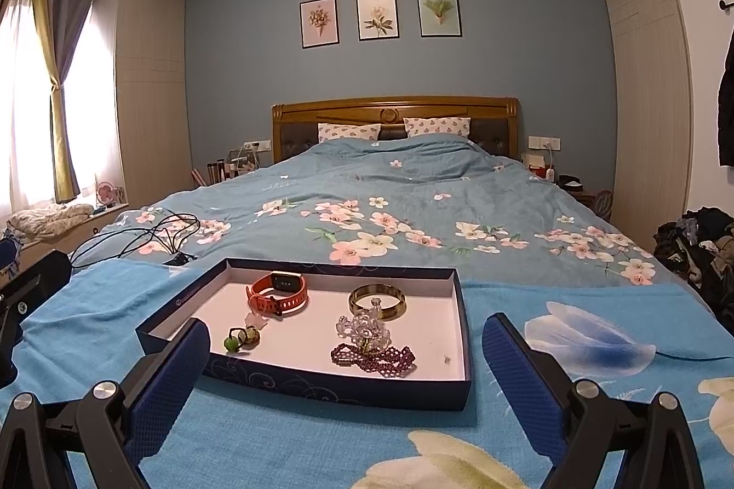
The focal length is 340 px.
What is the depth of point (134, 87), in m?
2.110
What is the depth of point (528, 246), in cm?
70.7
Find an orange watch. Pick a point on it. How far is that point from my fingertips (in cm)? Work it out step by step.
Where the fingertips would meet: at (347, 319), depth ≈ 12.9 cm
Orange watch: at (292, 283), depth ≈ 39.3 cm
Forward = object depth − fingertip depth = 39.3 − 12.9 = 26.4 cm
Right of the fingertips ≈ -6.3 cm
Down from the fingertips ≈ 3.1 cm
Total distance = √(forward² + right² + down²) = √(26.4² + (-6.3)² + 3.1²) = 27.3 cm
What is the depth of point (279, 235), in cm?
71.2
